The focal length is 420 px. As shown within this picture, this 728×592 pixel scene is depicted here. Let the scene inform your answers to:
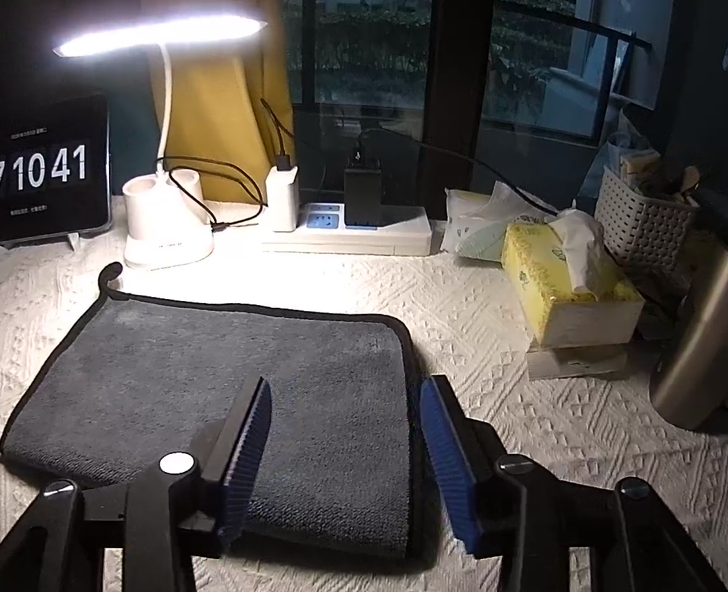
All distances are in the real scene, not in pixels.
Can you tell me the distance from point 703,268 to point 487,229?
236mm

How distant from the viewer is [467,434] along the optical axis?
90mm

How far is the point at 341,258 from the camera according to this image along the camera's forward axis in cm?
44.6

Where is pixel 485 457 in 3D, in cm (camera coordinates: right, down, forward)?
(2.6, 3.5, 8.3)

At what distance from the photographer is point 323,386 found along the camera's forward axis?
11.51 inches

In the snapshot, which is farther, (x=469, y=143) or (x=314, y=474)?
(x=469, y=143)

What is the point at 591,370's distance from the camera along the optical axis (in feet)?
1.02

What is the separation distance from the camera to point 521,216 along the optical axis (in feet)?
1.39

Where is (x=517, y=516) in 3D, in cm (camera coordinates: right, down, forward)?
(2.9, 4.2, 6.6)

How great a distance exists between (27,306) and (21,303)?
12 millimetres

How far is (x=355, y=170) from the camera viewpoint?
1.355 ft

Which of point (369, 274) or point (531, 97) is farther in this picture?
point (531, 97)

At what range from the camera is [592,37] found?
166.8 cm

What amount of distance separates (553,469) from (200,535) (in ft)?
0.84

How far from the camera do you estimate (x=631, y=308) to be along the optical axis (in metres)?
0.29

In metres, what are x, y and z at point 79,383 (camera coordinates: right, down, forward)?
(-0.224, 0.073, 0.268)

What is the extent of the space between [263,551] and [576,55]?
97.50 inches

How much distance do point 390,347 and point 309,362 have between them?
2.55 inches

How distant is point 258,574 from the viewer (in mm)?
191

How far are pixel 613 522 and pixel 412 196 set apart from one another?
1.674ft

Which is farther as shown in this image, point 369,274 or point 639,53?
point 639,53

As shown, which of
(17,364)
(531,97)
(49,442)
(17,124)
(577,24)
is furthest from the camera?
(531,97)

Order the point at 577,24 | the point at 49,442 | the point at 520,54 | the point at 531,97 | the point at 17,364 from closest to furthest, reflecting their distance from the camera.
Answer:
1. the point at 49,442
2. the point at 17,364
3. the point at 577,24
4. the point at 520,54
5. the point at 531,97
